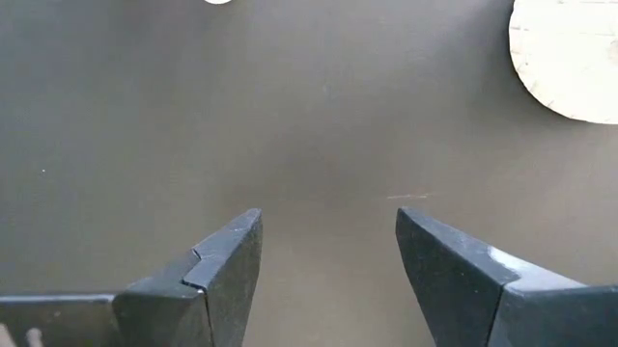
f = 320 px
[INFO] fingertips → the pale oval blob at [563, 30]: 22.1 cm.
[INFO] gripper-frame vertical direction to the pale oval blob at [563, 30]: Up.
